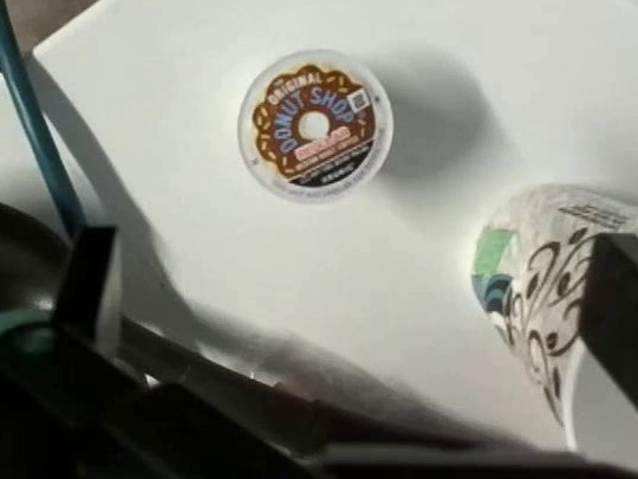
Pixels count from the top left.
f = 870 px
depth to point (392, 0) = 319 mm.
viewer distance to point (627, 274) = 156 mm.
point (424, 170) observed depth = 343 mm.
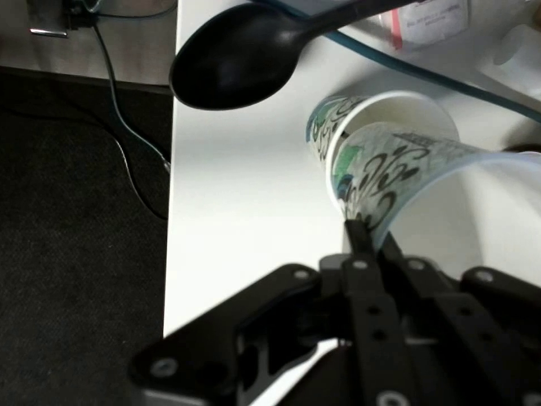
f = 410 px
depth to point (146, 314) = 1385 mm.
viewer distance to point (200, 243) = 370 mm.
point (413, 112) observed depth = 248 mm.
